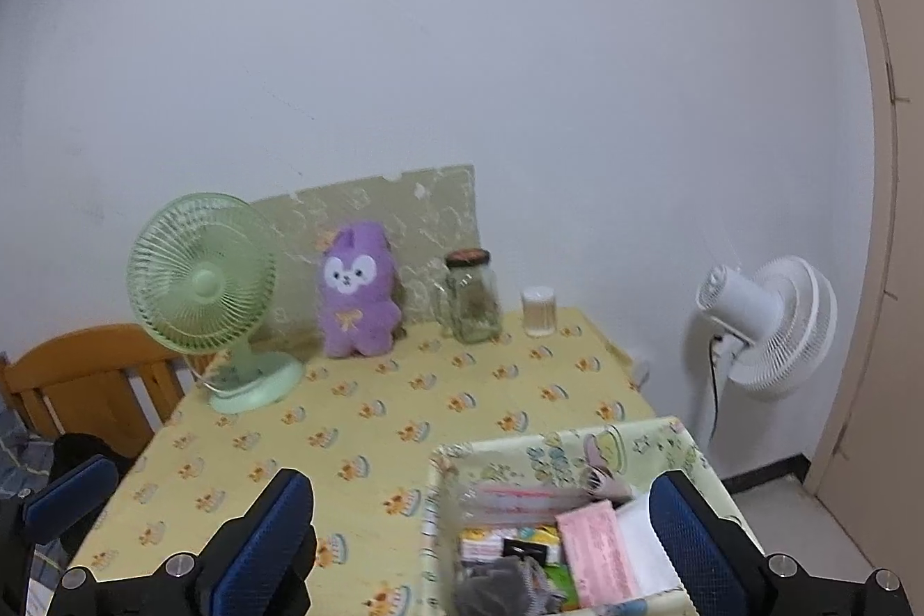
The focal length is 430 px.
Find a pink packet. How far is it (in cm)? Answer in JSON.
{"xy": [597, 558], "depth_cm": 25.0}
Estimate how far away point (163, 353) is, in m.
0.727
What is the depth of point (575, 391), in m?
0.539
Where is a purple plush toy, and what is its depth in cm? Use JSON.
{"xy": [361, 317], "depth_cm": 66.1}
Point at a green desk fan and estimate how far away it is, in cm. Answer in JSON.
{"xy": [202, 259], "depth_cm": 43.9}
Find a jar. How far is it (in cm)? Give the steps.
Pixel: (466, 301)
Edges: (458, 251), (473, 343)
Span in the image = √((473 − 458)² + (343 − 251)²) = 93 px
Real span ≈ 15.0 cm
Distance = focal length × real span / span in the image = 430 × 15.0 / 93 = 69.4 cm
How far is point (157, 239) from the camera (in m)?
0.400
